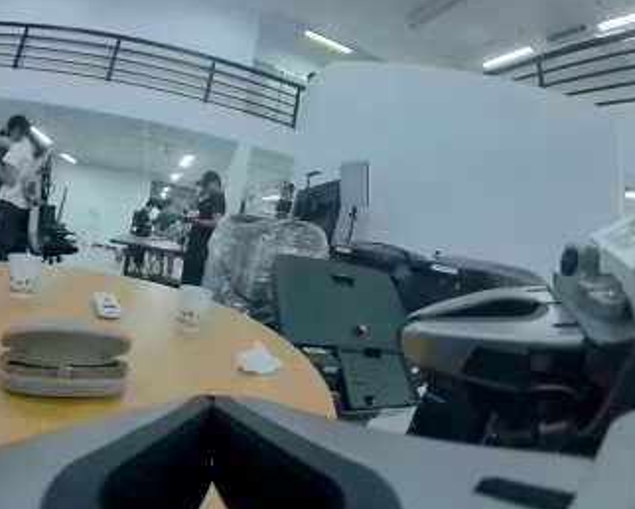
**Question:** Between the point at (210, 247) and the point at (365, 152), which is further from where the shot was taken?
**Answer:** The point at (365, 152).

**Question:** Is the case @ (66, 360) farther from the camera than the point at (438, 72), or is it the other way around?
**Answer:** The point at (438, 72).

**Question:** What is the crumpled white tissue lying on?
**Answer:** It is lying on the round, light wood-coloured table.

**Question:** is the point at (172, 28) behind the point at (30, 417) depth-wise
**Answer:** Yep.

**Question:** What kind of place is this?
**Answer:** It is a large indoor workspace with white walls and an upper level behind railings.

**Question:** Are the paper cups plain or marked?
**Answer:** The white cups have small dark markings printed on their sides.

